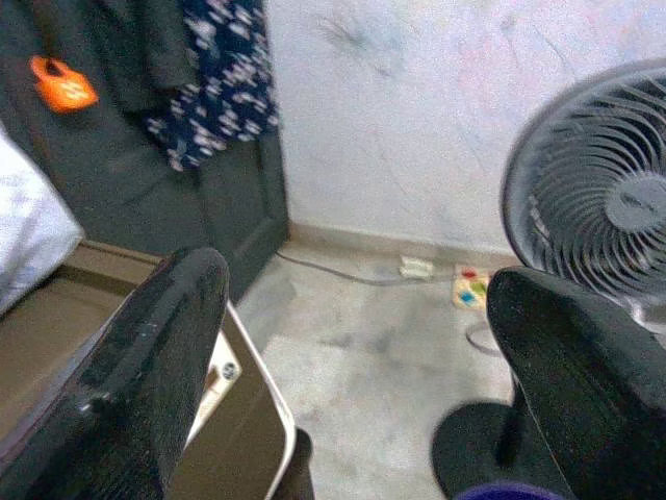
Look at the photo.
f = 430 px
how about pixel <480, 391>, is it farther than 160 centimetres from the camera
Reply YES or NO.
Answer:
NO
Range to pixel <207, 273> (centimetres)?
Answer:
8.6 centimetres
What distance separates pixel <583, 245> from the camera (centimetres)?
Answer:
48.4 centimetres
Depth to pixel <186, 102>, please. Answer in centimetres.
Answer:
86.8 centimetres
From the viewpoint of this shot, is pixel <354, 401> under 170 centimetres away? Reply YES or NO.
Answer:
YES
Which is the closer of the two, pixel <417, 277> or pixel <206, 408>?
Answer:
Pixel <206, 408>
